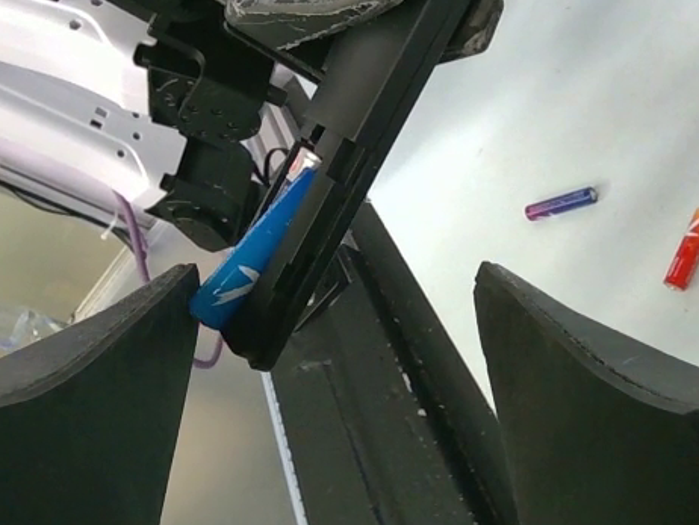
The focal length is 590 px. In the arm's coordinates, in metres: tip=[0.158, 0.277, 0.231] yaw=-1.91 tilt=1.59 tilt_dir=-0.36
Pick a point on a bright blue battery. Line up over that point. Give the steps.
Bright blue battery: pixel (220, 297)
Where the gripper would land: (337, 272)
Gap right in the image ≈ -0.012 m
Gap up in the image ≈ -0.013 m
Image right, in the arm's axes = (cos(yaw), sin(yaw)) = (cos(-1.91), sin(-1.91)) = (-0.333, -0.943)
Image up, in the arm's axes = (-sin(yaw), cos(yaw)) = (0.943, -0.333)
Move = gap right · image right + gap up · image up = -0.012 · (-0.333, -0.943) + (-0.013) · (0.943, -0.333) = (-0.008, 0.016) m
New position = tip + move = (0.158, 0.277) + (-0.008, 0.016) = (0.150, 0.293) m
Distance to move = √((-0.008)² + 0.016²) = 0.018 m
Already lined up (within 0.02 m)? 0.018 < 0.02, so yes
